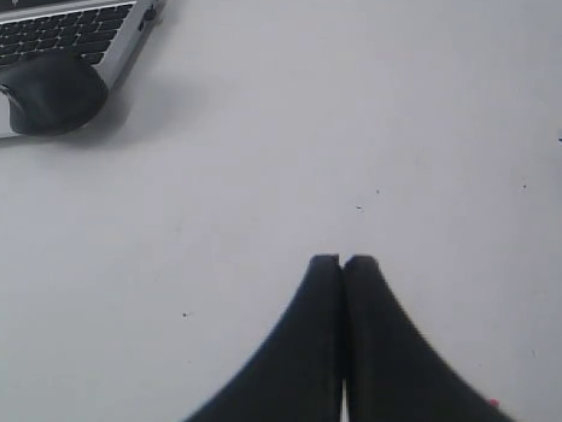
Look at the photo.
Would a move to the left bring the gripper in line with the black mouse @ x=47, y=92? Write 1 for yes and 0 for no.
1
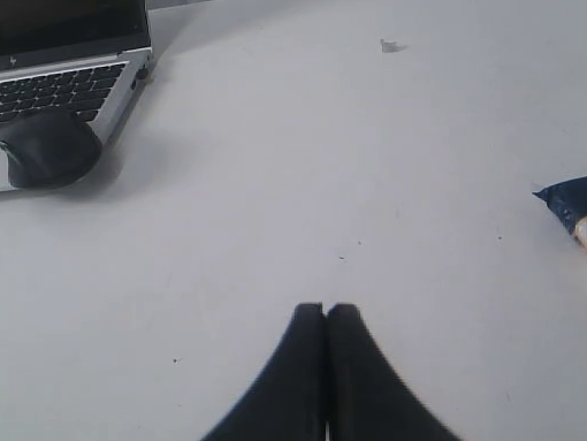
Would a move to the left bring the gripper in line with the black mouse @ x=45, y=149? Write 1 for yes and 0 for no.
1
